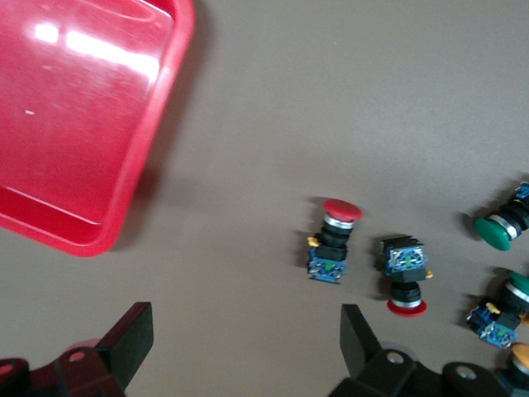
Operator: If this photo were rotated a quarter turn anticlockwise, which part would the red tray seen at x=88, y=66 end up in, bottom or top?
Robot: bottom
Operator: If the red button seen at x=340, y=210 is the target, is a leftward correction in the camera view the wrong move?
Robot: yes
